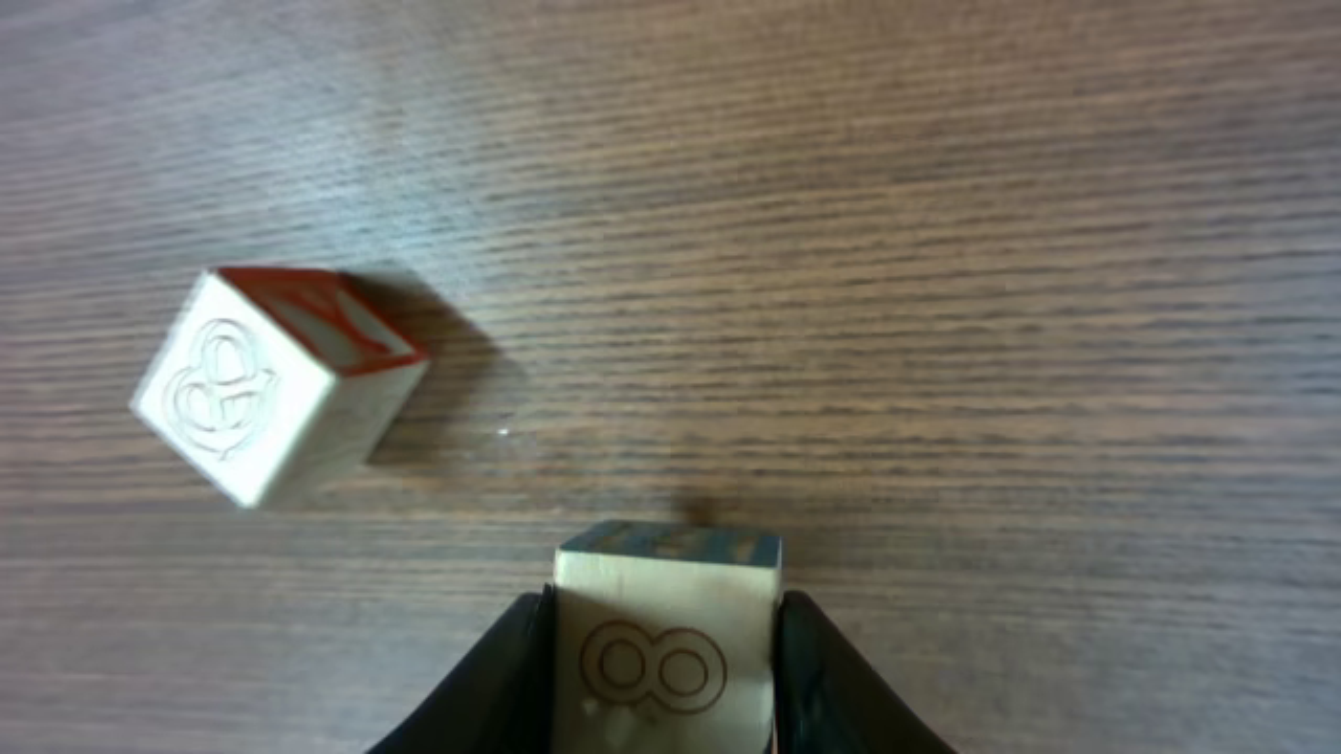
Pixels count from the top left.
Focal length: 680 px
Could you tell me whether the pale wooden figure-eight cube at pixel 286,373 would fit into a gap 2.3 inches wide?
yes
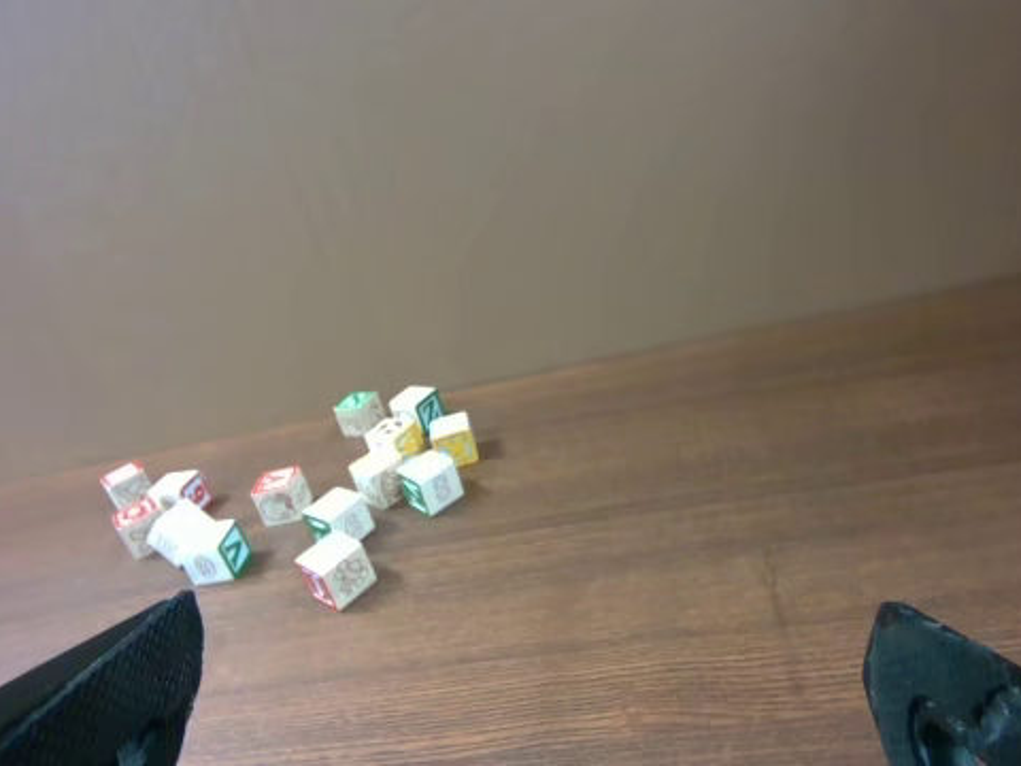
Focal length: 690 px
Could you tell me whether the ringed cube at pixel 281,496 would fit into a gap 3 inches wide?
yes
